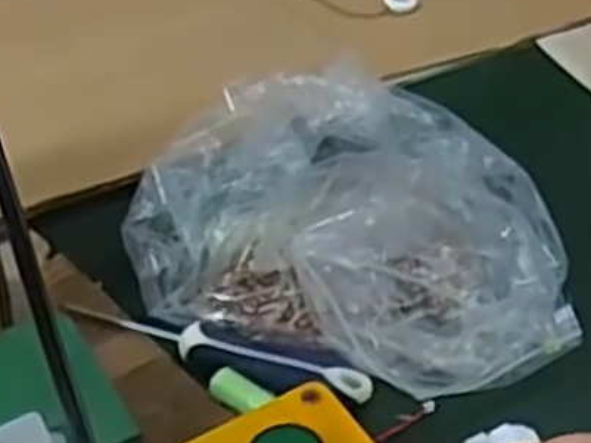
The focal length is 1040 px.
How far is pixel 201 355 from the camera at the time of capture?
482mm

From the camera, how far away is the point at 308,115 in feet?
1.814

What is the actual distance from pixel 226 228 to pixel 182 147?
0.165 feet

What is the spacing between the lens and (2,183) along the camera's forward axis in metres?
0.300

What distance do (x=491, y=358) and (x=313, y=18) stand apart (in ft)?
1.070

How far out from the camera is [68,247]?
553 mm

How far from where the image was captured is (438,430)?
0.457 metres

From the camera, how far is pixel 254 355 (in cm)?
47.6

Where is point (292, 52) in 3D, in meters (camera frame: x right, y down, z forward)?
(-0.002, -0.110, 0.673)

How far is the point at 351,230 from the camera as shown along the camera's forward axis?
1.578 ft

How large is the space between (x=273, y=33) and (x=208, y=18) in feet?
0.143

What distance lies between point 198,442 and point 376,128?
0.227 meters

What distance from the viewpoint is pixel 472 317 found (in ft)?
1.604

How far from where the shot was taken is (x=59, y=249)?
55.1 centimetres

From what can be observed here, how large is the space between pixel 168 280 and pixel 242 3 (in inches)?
10.37

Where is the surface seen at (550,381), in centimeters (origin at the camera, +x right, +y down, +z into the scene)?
(11.9, 7.6, 47.9)

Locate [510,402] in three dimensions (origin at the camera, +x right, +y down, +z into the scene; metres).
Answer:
(0.097, 0.082, 0.466)
